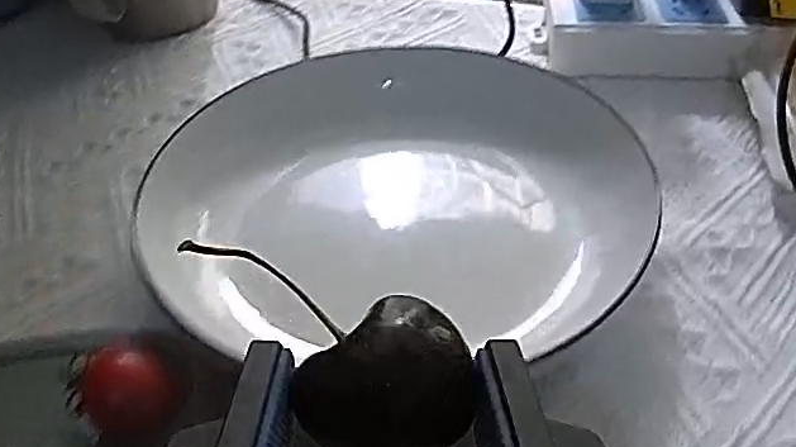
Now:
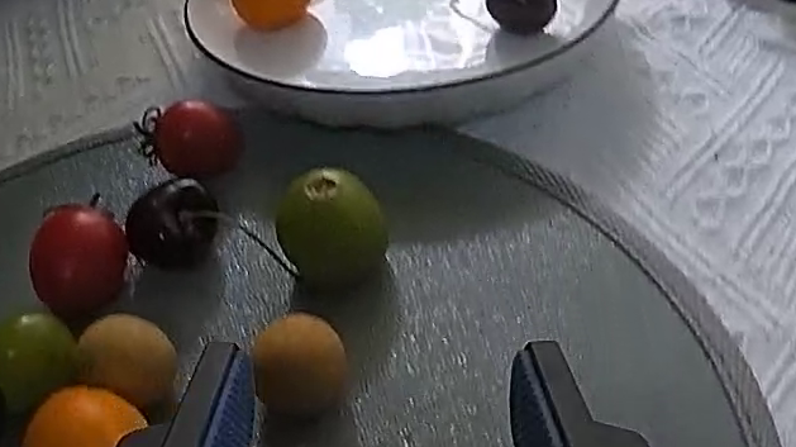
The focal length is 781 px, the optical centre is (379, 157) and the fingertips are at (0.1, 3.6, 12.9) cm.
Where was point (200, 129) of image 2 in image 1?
[130, 391]
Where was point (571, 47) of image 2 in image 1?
[588, 331]
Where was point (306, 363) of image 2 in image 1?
out of view
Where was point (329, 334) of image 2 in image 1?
out of view
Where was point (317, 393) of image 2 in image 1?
out of view
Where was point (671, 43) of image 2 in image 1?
[706, 288]
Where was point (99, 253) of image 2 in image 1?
out of view
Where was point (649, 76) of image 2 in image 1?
[676, 338]
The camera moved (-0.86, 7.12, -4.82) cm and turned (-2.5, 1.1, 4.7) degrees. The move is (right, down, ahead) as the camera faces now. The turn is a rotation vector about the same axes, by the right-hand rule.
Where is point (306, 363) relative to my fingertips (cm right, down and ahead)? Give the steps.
Same point in image 1: out of view, so can't triangulate
Depth ≈ 18.1 cm
Right of the camera = (x - centre x) * depth / focal length = (306 - 379) * 18.1 / 781 = -1.7 cm
Down from the camera = (y - centre y) * depth / focal length = (363 - 157) * 18.1 / 781 = 4.8 cm
From the fingertips = (right, down, depth) - fingertips = (-1.7, 4.8, 18.1) - (0.1, 3.6, 12.9) = (-1.8, 1.2, 5.2) cm
Between the fingers? no
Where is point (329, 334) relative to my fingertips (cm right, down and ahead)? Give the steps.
Same point in image 1: out of view, so can't triangulate
Depth ≈ 18.7 cm
Right of the camera = (x - centre x) * depth / focal length = (329 - 379) * 18.7 / 781 = -1.2 cm
Down from the camera = (y - centre y) * depth / focal length = (334 - 157) * 18.7 / 781 = 4.2 cm
From the fingertips = (right, down, depth) - fingertips = (-1.2, 4.2, 18.7) - (0.1, 3.6, 12.9) = (-1.3, 0.6, 5.8) cm
Between the fingers? no
